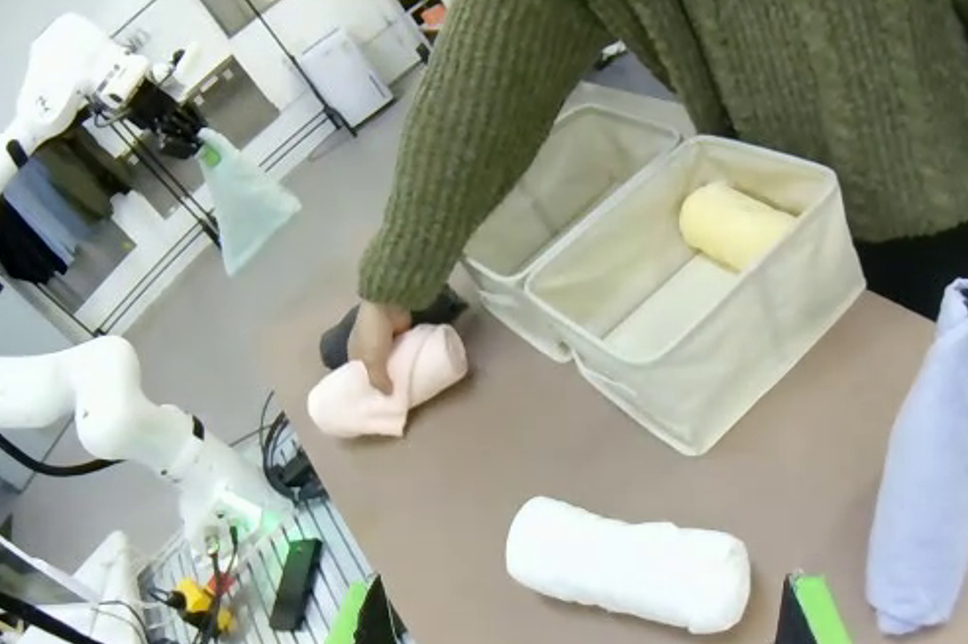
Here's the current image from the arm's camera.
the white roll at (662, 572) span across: 0.075 m
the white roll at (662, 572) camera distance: 0.555 m
